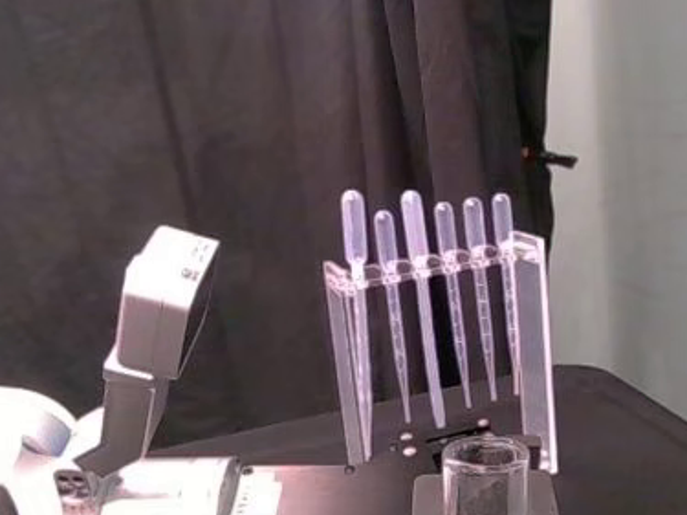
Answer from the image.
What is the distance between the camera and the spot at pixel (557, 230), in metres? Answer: 1.45 metres
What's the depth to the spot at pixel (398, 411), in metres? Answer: 0.72 metres
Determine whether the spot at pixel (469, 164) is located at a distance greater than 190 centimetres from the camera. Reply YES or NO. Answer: NO
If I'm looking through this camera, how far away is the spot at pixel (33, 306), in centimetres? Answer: 123 centimetres
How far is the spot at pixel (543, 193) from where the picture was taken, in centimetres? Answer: 116 centimetres
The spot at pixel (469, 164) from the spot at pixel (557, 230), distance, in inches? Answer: 26 inches
